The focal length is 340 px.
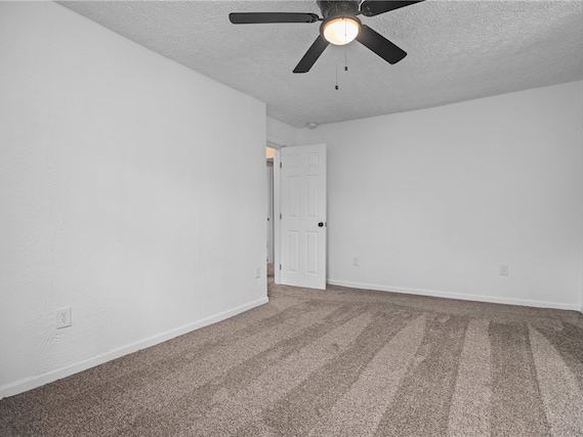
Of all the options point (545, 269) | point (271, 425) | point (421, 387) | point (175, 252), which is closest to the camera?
point (271, 425)

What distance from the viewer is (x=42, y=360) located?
83.3 inches

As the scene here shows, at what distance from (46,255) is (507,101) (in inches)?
179

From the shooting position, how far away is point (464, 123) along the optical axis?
3.99 meters

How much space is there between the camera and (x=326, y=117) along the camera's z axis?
4643 mm

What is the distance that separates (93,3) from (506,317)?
427 cm

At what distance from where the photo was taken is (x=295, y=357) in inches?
95.3

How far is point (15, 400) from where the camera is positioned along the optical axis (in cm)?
192

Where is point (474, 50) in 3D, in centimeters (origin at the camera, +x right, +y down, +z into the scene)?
(152, -139, 272)

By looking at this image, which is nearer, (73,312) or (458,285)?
(73,312)

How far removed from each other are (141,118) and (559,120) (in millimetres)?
4112

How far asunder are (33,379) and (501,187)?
14.9ft

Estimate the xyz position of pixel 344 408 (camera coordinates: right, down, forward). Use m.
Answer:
(0.28, 1.01, 1.76)

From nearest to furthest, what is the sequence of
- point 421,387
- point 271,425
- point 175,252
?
point 271,425 < point 421,387 < point 175,252

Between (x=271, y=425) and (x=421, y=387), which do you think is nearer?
(x=271, y=425)

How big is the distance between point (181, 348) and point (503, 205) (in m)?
3.67

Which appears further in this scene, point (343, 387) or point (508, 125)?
point (508, 125)

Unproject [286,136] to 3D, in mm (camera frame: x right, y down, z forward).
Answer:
(-71, -1217, 4985)

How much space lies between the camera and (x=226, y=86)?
3.50 m

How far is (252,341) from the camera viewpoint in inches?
109

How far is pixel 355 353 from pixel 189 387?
1171mm

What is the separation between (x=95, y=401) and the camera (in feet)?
6.24

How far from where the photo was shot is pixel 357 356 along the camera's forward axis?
242 cm
